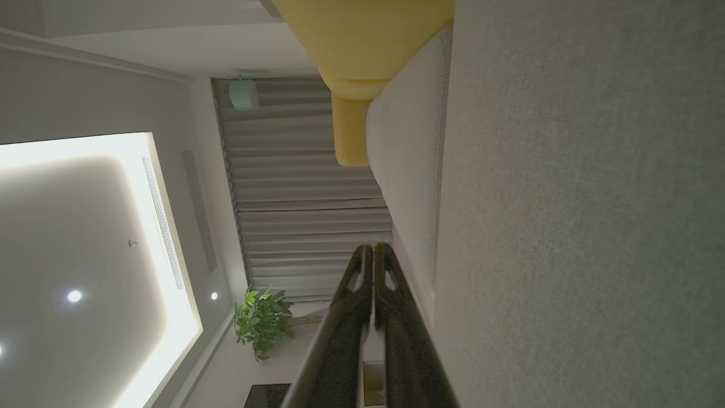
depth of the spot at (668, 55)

10.6 cm.

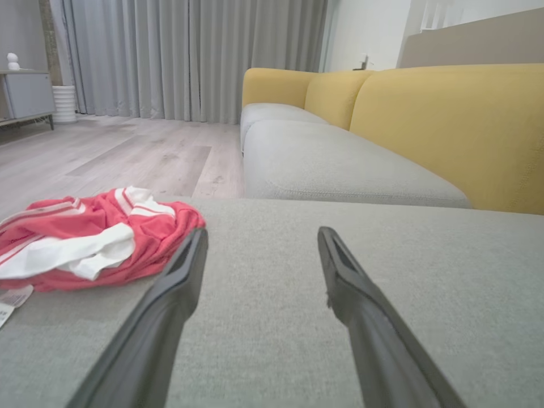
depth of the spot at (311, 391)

17.6 cm.

